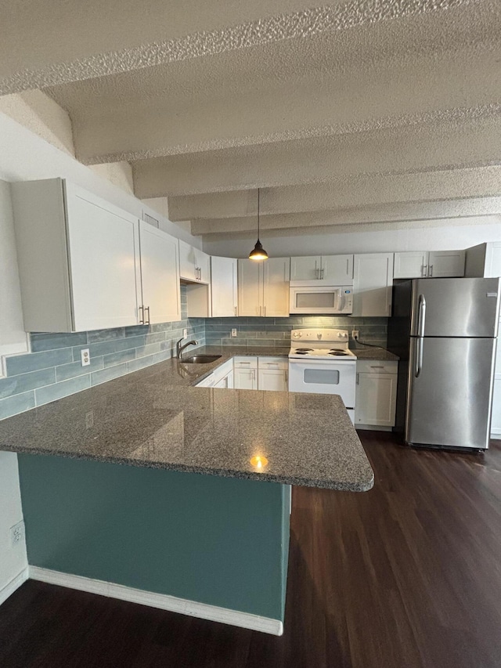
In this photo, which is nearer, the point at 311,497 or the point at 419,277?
the point at 311,497

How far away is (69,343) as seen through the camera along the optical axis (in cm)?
167

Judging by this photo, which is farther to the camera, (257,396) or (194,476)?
(257,396)

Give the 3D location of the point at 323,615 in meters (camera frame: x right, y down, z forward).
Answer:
(0.35, 1.35, 1.31)

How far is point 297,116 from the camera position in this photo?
4.51 ft

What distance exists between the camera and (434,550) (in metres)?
1.67

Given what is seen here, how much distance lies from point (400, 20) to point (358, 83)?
257mm

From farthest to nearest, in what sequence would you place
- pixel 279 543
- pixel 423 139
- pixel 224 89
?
pixel 423 139
pixel 224 89
pixel 279 543

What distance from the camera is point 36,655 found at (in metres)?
1.16

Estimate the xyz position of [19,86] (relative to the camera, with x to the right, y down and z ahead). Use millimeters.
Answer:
(-924, -988, 1088)

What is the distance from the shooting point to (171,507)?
1271 mm

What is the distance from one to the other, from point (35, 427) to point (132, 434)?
0.47m

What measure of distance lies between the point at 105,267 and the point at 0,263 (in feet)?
1.44

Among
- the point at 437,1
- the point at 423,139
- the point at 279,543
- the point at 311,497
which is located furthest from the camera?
the point at 311,497

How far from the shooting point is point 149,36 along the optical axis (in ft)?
2.93

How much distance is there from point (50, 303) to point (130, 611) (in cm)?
155

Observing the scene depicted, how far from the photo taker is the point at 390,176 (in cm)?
226

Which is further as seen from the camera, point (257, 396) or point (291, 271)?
point (291, 271)

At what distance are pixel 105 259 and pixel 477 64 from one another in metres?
1.97

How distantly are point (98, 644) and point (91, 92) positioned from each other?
2.66 m

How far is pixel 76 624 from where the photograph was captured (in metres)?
1.27

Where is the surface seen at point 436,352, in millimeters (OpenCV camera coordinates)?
(1898, 184, 2781)

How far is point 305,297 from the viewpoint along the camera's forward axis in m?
3.37
